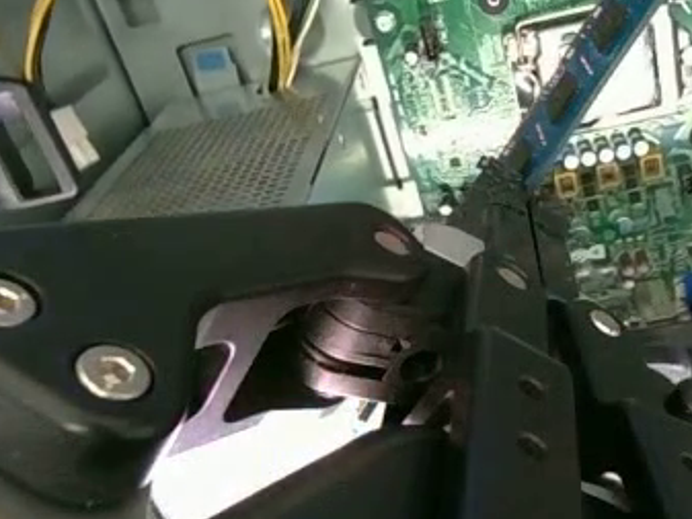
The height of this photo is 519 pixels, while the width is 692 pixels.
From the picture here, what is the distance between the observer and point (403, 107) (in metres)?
0.342

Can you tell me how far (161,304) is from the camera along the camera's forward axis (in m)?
0.086

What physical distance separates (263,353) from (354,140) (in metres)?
0.203

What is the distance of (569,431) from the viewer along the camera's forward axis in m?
0.085

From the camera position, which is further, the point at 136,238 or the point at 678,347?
the point at 678,347

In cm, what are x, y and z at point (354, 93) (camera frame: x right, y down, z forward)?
(0.4, -6.4, 31.6)

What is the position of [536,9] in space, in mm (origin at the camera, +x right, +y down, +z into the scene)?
(74, -97, 311)

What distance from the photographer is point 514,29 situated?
0.317 m

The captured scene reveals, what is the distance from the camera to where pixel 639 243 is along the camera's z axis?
356mm

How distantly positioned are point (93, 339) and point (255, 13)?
282 mm

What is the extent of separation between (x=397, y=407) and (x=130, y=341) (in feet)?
0.148

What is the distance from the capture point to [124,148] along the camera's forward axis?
1.116 feet

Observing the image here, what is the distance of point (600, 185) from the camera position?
33.7cm

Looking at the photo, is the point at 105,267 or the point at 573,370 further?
the point at 573,370

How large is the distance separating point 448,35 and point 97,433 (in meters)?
0.280

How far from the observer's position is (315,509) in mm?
73

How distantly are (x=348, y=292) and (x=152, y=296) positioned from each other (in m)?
0.028

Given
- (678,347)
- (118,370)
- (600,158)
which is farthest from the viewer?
(600,158)

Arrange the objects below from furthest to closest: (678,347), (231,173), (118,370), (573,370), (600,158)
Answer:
(600,158)
(678,347)
(231,173)
(573,370)
(118,370)

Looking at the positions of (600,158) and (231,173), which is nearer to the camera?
(231,173)

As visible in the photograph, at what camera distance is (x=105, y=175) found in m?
0.300

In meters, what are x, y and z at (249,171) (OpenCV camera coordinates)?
(-0.030, -0.028, 0.262)

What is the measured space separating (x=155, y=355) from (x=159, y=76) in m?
0.298
